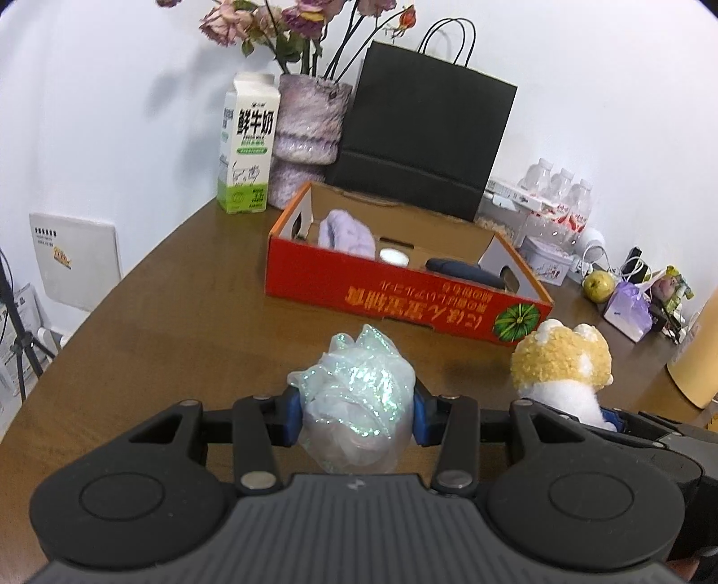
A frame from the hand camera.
**depth from camera for the spot at column 413, row 103**
46.9 cm

**Quick one: how much further out is the spot at column 482, row 236 than the spot at column 324, row 306?**
17.8 cm

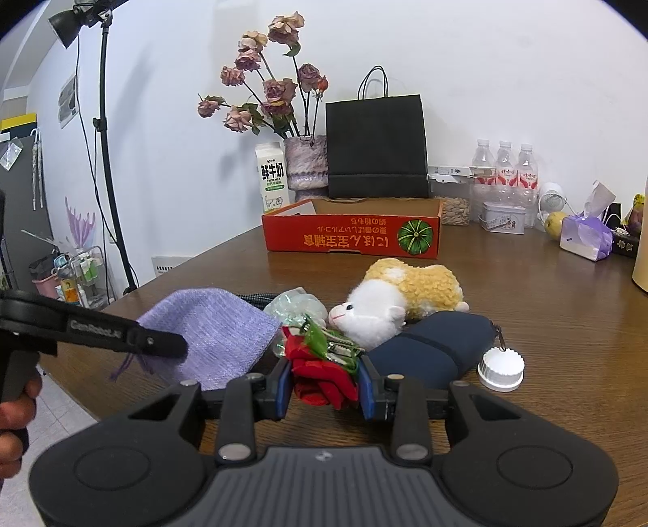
**depth from camera for the spot at column 278, row 169**
75.1 cm

**Quick one: how much further out is the spot at column 401, row 151 than the spot at column 390, row 363?**
45.6 cm

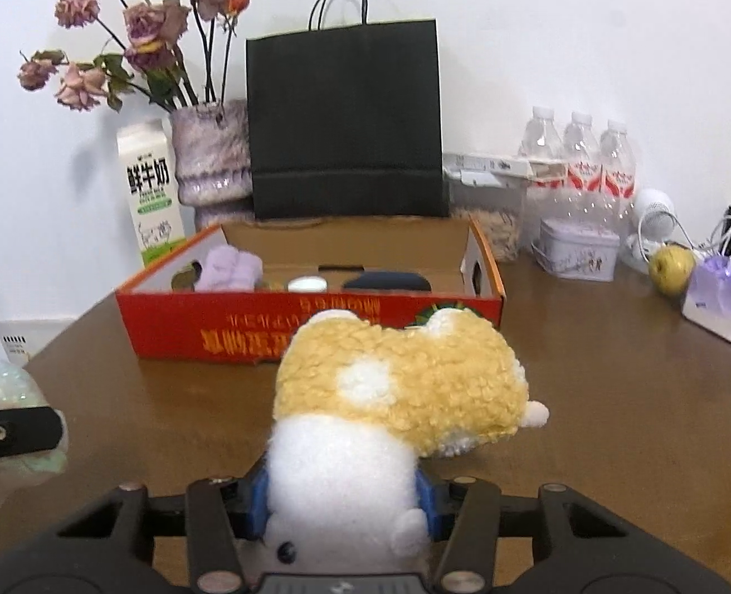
**depth from camera for the spot at column 233, row 82**
58.6 cm

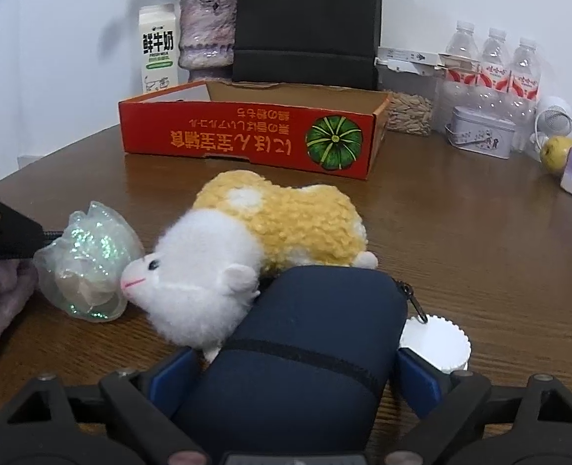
**depth from camera for the spot at column 215, row 447**
9.4 cm

